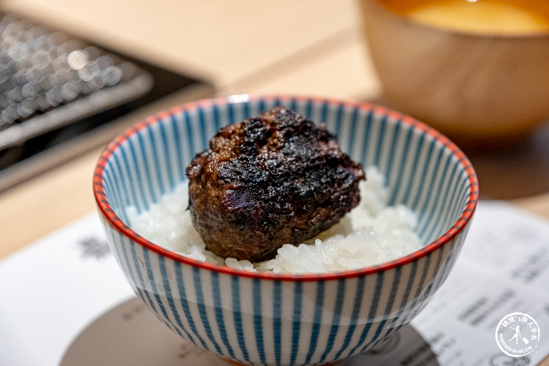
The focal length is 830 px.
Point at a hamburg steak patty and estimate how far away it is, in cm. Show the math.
Position in the image: (270, 184)
Endpoints: (191, 214), (347, 156)
Apparent span = √((347 − 191)² + (214 − 156)²) = 166 px
Actual span ≈ 5.2 cm
Distance = focal length × actual span / apparent span = 830 × 5.2 / 166 = 26.0 cm
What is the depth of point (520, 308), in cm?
29.6
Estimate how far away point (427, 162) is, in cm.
29.8
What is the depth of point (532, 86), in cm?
35.4
